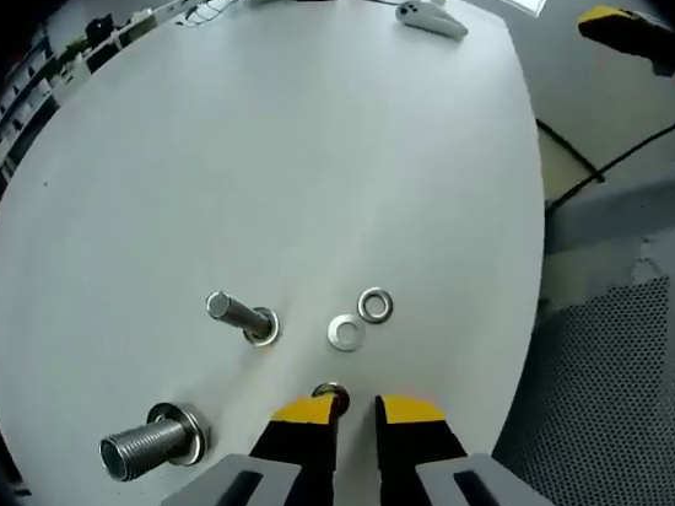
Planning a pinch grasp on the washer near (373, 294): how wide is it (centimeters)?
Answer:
1.9 cm
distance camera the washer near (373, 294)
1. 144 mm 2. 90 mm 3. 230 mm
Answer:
1
